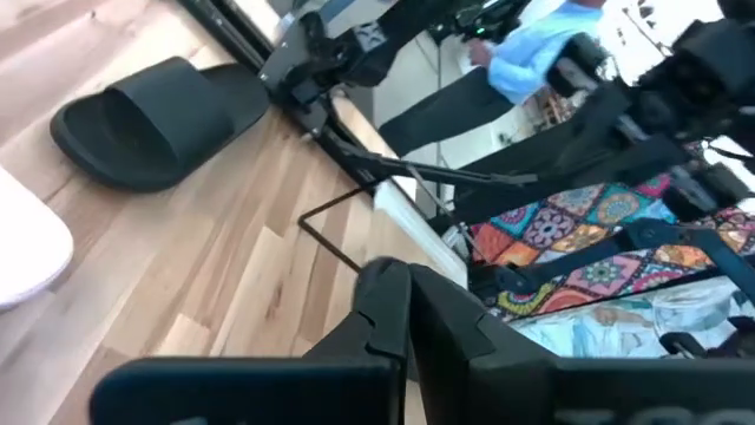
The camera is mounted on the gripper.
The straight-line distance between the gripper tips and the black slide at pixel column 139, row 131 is 33 centimeters.
